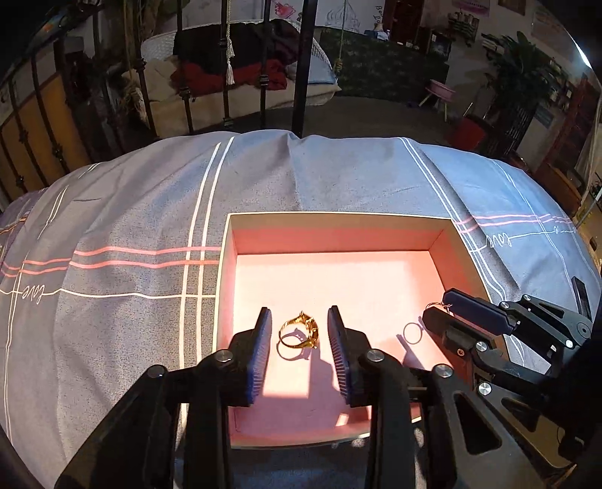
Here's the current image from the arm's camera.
### Is the surface at (287, 172) more in the foreground than the surface at (345, 286)?
no

### I'm checking: the surface at (224, 284) further than 9.1 centimetres from the camera?
yes

### Could you estimate how far the surface at (405, 160) is from the camera? Give it in cm. A rough figure will do. Don't use digits.
thirty-one centimetres

### Depth reading at the surface at (452, 163)? Give it in cm. A rough figure will do. Don't use digits.
thirty-three centimetres

### what depth is the surface at (475, 275) at
Give it in cm. A rough figure will do. Don't use digits.
fifteen centimetres

### The surface at (380, 219) is how far from the camera? Give it in cm. A rough figure will do. Don't use digits.
eighteen centimetres

### Taking depth into account, what's the distance between the surface at (224, 284) and the surface at (405, 160)? Give it in cm. A rough figure will do. Don't use digits.
thirty-one centimetres

